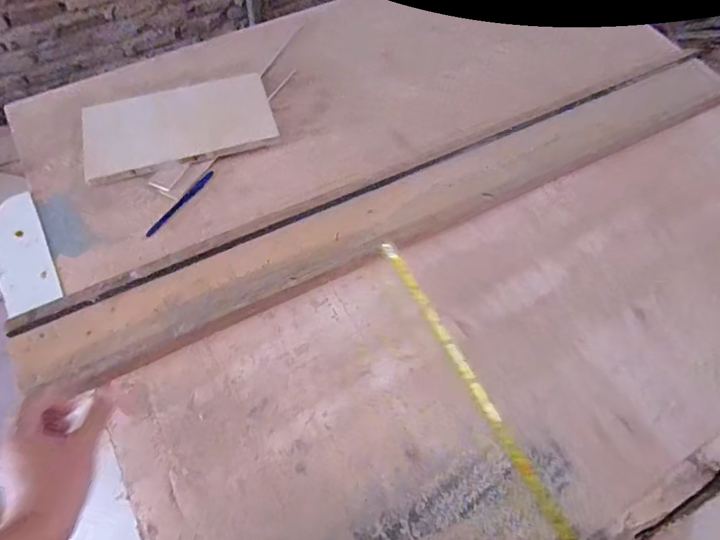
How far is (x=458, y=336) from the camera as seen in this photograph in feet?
2.220

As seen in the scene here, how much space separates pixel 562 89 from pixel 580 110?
13.1 centimetres

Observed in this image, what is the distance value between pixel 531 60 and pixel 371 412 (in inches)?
32.68

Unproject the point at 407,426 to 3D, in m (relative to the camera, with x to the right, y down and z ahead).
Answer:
(0.059, 0.196, 0.593)

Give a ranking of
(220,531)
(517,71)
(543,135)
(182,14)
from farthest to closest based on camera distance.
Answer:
(182,14)
(517,71)
(543,135)
(220,531)

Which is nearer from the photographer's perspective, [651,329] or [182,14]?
[651,329]

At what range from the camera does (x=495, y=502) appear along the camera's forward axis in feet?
1.829

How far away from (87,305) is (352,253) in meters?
0.364

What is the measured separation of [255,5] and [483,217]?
5.392 ft

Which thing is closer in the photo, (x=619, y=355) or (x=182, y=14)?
(x=619, y=355)

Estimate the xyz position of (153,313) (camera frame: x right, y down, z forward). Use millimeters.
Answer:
(-277, 58, 621)

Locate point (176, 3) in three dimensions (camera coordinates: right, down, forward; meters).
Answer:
(-0.678, -0.984, 1.721)

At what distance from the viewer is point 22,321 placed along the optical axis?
1.966ft

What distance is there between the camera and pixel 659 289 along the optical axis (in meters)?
0.716

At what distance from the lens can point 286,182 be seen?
2.543ft

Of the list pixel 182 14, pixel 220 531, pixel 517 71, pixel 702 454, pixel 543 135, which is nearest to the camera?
pixel 220 531

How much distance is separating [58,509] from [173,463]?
0.492ft

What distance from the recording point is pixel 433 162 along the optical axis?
76.4 cm

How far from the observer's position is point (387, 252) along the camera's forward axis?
0.629m

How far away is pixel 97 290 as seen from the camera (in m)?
0.613

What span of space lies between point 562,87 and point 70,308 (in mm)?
954

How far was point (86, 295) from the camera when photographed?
24.08 inches

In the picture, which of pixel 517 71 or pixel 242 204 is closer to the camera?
pixel 242 204
